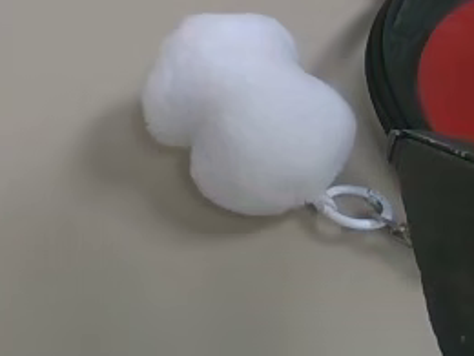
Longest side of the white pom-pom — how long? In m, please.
around 0.063 meters

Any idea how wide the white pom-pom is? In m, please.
around 0.041 meters

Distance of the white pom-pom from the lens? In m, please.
around 0.194 meters

